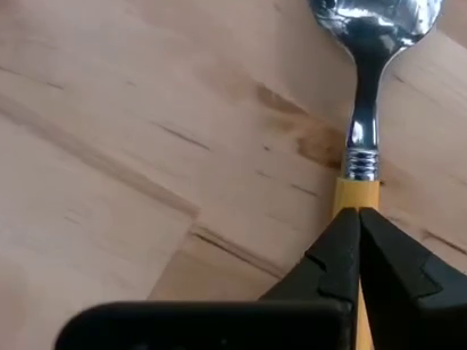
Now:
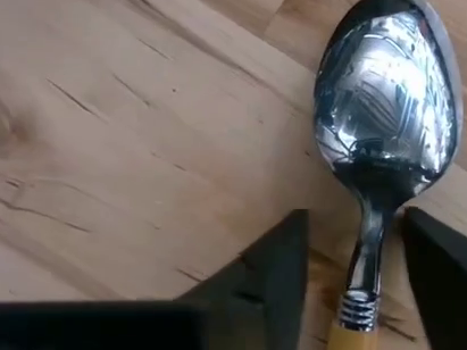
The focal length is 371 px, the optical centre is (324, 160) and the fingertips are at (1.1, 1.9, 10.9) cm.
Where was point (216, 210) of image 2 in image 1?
[194, 67]
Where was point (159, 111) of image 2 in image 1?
out of view
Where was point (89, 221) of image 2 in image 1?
[63, 78]
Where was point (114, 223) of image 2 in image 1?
[89, 80]
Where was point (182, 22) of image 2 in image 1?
out of view
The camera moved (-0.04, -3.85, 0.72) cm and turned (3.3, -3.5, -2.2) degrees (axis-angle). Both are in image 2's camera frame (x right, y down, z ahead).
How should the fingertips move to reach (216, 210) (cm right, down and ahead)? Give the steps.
Same point in image 1: (194, 67)
Lens distortion: small
Without the rotation = (194, 67) rotated by (-3.3, 3.5, 2.2) degrees = (224, 87)
Parallax in y = 87 − 210 = -123 px
Pixels from centre = 87 − 160 = -73 px
Depth = (focal length × move down − pixels from centre × move ahead) ÷ parallax = (371 × (-3.85) − (-73) × 0.72) ÷ (-123) = (-1428.35 − (-52.56)) ÷ (-123) = -1375.79 ÷ (-123) = 11.2 cm
Right of the camera = (x − centre x) × depth ÷ focal length = (216 − 324) × 11.2 ÷ 371 = -3.3 cm
Down from the camera = (y − centre y) × depth ÷ focal length = (210 − 160) × 11.2 ÷ 371 = 1.5 cm
Offset = (right, down, depth) − fingertips = (-3.3, 1.5, 11.2) − (1.1, 1.9, 10.9) = (-4.4, -0.4, 0.3) cm
If I closed now, would that point be between the fingertips? maybe
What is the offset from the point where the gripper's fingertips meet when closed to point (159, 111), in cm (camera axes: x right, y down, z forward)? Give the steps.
Same point in image 1: out of view, so can't triangulate
Depth ≈ 10.7 cm
Right of the camera = (x − centre x) × depth ÷ focal length = (159 − 324) × 10.7 ÷ 371 = -4.8 cm
Down from the camera = (y − centre y) × depth ÷ focal length = (111 − 160) × 10.7 ÷ 371 = -1.4 cm
Offset = (right, down, depth) − fingertips = (-4.8, -1.4, 10.7) − (1.1, 1.9, 10.9) = (-5.9, -3.3, -0.2) cm
If I closed now, would that point be between the fingertips? no
